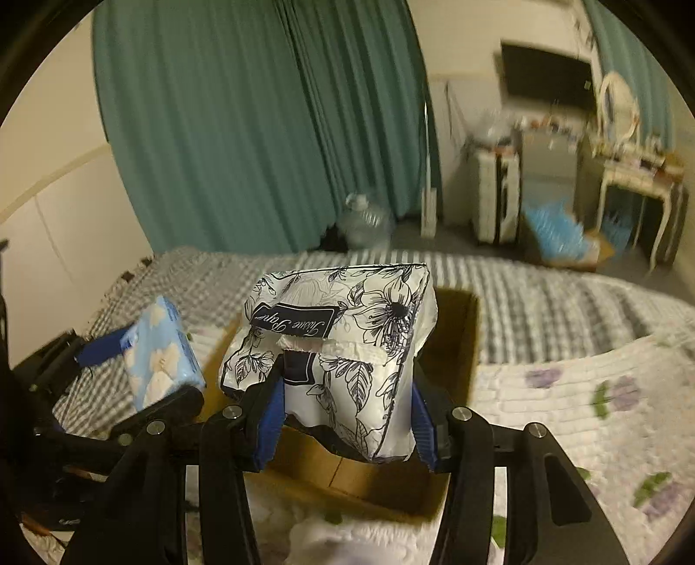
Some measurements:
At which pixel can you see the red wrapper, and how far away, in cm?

This image doesn't seem to have a red wrapper in it.

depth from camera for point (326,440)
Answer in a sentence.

From the lens, point (326,440) is about 10.1 cm away.

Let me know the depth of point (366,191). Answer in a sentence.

From where the picture was taken, point (366,191) is about 204.3 cm away.

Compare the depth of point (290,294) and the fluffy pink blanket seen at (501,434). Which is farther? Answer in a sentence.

I don't see a fluffy pink blanket.

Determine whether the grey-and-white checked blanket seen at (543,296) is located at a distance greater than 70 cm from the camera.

No

